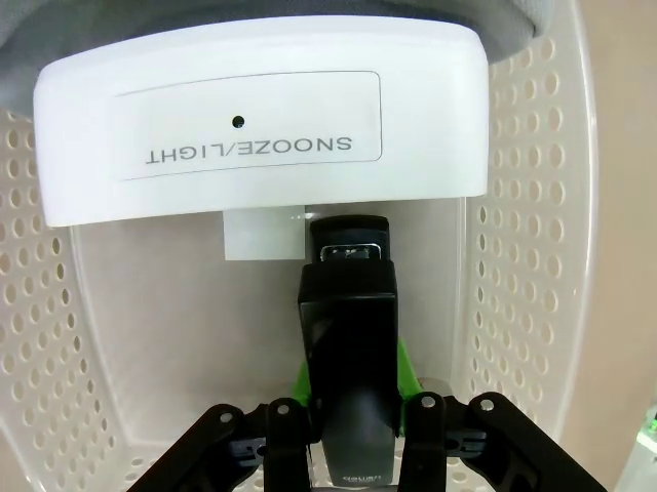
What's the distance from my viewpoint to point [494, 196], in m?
About 0.144 m from the camera.
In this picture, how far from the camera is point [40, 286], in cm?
Looks like 12.5 cm.
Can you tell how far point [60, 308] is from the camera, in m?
Maybe 0.139 m.
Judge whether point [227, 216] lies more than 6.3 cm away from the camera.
yes
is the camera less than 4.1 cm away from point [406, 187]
no
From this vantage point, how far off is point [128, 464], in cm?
The depth is 15.8 cm.
